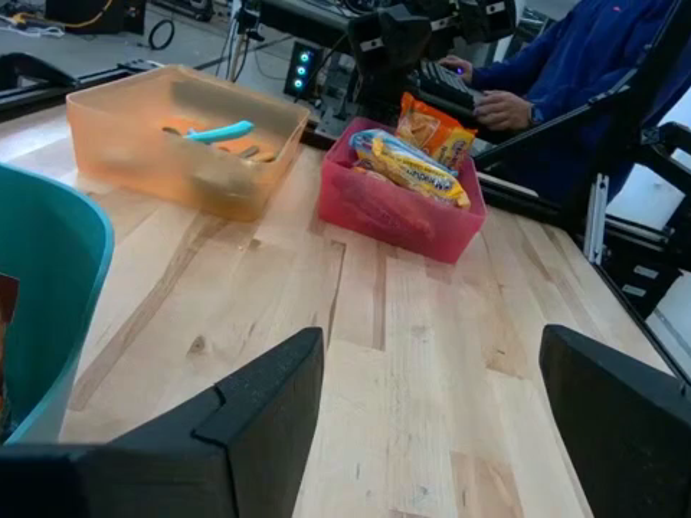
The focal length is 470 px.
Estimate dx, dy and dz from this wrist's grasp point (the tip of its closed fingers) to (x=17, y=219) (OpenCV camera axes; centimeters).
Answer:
(-15.2, -3.6, 9.2)

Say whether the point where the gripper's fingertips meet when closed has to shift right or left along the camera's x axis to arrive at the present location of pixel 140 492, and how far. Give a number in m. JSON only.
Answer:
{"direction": "left", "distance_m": 0.040}

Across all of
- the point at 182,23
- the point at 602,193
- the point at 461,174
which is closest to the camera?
the point at 461,174

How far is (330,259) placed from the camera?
45.3cm

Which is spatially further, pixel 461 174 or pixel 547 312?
pixel 461 174

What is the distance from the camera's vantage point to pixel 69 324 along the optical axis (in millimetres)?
199

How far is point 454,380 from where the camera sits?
1.144ft

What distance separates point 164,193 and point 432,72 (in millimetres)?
920

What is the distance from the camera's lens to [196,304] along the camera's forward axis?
0.35 meters

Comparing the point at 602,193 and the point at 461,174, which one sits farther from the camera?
the point at 602,193

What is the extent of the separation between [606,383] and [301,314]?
1.000 ft

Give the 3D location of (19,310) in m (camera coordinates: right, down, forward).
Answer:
(-0.139, 0.022, 0.214)

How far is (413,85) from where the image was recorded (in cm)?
67.7

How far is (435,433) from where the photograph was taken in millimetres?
299

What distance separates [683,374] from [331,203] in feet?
1.36

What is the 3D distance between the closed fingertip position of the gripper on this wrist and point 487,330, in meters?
0.34

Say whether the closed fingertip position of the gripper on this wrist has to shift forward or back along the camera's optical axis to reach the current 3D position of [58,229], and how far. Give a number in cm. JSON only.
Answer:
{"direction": "forward", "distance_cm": 8.7}

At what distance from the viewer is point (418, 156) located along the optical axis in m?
0.58

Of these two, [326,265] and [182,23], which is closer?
[326,265]

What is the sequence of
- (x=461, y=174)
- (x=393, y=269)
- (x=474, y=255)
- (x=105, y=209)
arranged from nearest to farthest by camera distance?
1. (x=105, y=209)
2. (x=393, y=269)
3. (x=474, y=255)
4. (x=461, y=174)

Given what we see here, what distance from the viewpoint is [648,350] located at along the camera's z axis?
478mm

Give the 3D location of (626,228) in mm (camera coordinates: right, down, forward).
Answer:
(512, -57, 798)

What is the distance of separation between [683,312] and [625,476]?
135.72 inches

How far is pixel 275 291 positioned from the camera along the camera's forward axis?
0.39m

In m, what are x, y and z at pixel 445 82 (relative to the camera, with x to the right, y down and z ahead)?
(0.250, -0.439, 1.141)

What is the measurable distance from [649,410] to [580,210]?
76.9cm

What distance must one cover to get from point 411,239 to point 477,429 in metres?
0.24
